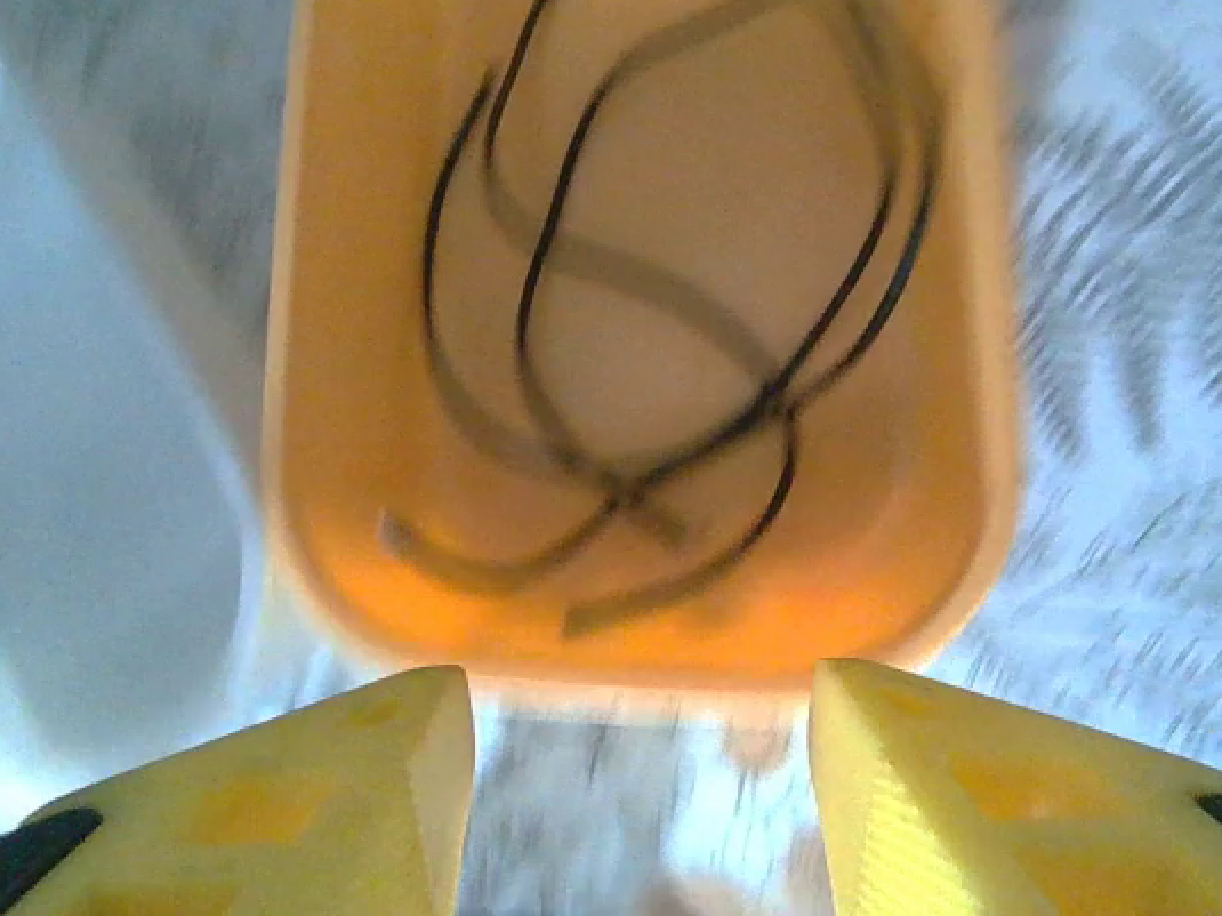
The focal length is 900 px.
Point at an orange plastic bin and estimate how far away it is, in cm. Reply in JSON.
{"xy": [702, 30], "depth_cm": 26.2}
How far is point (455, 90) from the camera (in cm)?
27.4
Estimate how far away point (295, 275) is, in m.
0.210
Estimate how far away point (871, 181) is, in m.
0.244
